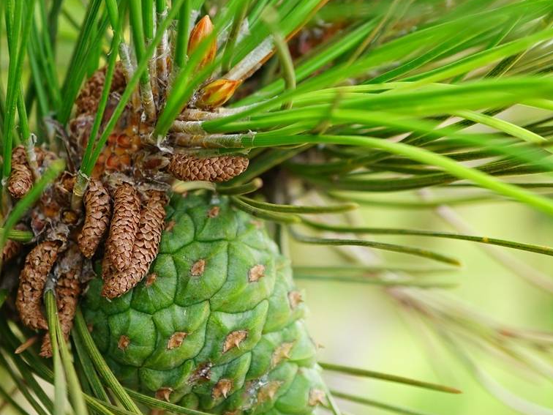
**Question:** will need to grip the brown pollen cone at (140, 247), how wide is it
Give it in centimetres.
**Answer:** Around 1.1 centimetres.

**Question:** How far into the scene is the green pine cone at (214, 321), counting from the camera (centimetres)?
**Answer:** Around 24.7 centimetres.

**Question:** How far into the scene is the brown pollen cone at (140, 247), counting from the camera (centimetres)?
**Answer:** Around 24.0 centimetres.

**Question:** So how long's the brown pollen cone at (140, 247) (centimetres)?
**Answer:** Around 2.5 centimetres.

